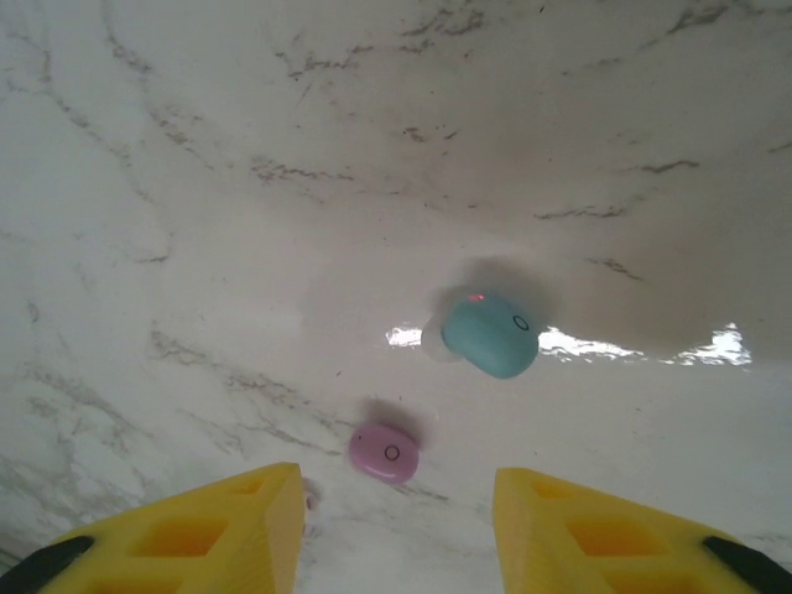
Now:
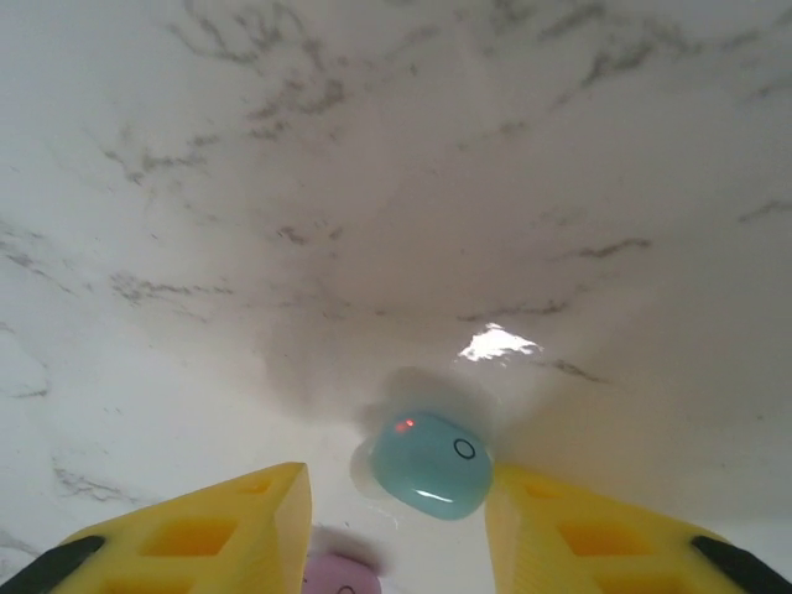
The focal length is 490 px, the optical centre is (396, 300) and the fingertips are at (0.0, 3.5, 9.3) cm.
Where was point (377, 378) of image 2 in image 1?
[459, 262]
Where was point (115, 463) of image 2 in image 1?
[209, 328]
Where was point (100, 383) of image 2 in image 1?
[216, 252]
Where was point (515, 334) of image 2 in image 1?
[577, 233]
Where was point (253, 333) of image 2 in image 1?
[360, 216]
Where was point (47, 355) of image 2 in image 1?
[176, 225]
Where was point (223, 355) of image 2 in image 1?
[330, 234]
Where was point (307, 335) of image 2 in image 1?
[407, 221]
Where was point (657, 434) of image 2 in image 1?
[677, 329]
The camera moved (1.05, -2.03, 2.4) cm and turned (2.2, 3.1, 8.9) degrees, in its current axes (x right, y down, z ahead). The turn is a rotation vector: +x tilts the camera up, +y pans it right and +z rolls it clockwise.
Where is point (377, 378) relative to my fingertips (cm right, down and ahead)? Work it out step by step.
Same point in image 1: (459, 262)
Lens distortion: small
Without the rotation = (459, 262) rotated by (-2.2, -3.1, -8.9) degrees = (427, 274)
Disparity in y = 274 − 378 = -104 px
Pixels from centre = 274 − 300 = -26 px
Depth = (focal length × move down − pixels from centre × move ahead) / disparity = (490 × (-2.03) − (-26) × 2.4) / (-104) = (-994.7 − (-62.4)) / (-104) = -932.3 / (-104) = 9.0 cm
Right of the camera = (x − centre x) × depth / focal length = (377 − 396) × 9.0 / 490 = -0.3 cm
Down from the camera = (y − centre y) × depth / focal length = (378 − 300) × 9.0 / 490 = 1.4 cm
From the fingertips = (right, down, depth) − fingertips = (-0.3, 1.4, 9.0) − (0.0, 3.5, 9.3) = (-0.3, -2.1, -0.3) cm
If I closed now, would that point be between the fingertips? no
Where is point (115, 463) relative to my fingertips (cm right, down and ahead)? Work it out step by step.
Same point in image 1: (209, 328)
Lens distortion: small
Without the rotation = (209, 328) rotated by (-2.2, -3.1, -8.9) degrees = (186, 379)
Disparity in y = 379 − 463 = -84 px
Pixels from centre = 379 − 300 = 79 px
Depth = (focal length × move down − pixels from centre × move ahead) / disparity = (490 × (-2.03) − 79 × 2.4) / (-84) = (-994.7 − 189.6) / (-84) = -1184.3 / (-84) = 14.1 cm
Right of the camera = (x − centre x) × depth / focal length = (115 − 396) × 14.1 / 490 = -8.1 cm
Down from the camera = (y − centre y) × depth / focal length = (463 − 300) × 14.1 / 490 = 4.7 cm
From the fingertips = (right, down, depth) − fingertips = (-8.1, 4.7, 14.1) − (0.0, 3.5, 9.3) = (-8.1, 1.2, 4.8) cm
If I closed now, would that point be between the fingertips? no
